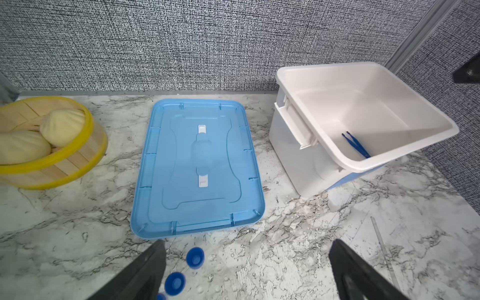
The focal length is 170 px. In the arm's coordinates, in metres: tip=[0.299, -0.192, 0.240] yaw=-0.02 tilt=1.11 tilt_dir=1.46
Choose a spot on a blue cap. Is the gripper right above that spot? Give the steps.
Blue cap: pixel (195, 256)
Where the gripper would land: (220, 275)
Error right in the picture ≈ -0.043 m
Error up in the picture ≈ 0.023 m
Picture right, in the arm's axes = (cos(yaw), sin(yaw)) = (cos(-0.02), sin(-0.02)) = (1.000, -0.020)
Picture up, in the arm's axes = (-sin(yaw), cos(yaw)) = (0.020, 1.000)
Move = error right · picture right + error up · picture up = -0.043 · (1.000, -0.020) + 0.023 · (0.020, 1.000) = (-0.043, 0.024) m
Target = tip + move = (0.299, -0.192) + (-0.043, 0.024) = (0.256, -0.168) m
Length of the move = √((-0.043)² + 0.024²) = 0.049 m
Lined up (within 0.02 m)? 0.049 ≥ 0.02, so no
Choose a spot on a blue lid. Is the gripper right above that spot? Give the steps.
Blue lid: pixel (199, 192)
Where the gripper would land: (220, 275)
Error right in the picture ≈ -0.055 m
Error up in the picture ≈ 0.131 m
Picture right, in the arm's axes = (cos(yaw), sin(yaw)) = (cos(-0.02), sin(-0.02)) = (1.000, -0.020)
Picture up, in the arm's axes = (-sin(yaw), cos(yaw)) = (0.020, 1.000)
Move = error right · picture right + error up · picture up = -0.055 · (1.000, -0.020) + 0.131 · (0.020, 1.000) = (-0.052, 0.132) m
Target = tip + move = (0.299, -0.192) + (-0.052, 0.132) = (0.247, -0.060) m
Length of the move = √((-0.052)² + 0.132²) = 0.142 m
Lined up (within 0.02 m)? 0.142 ≥ 0.02, so no
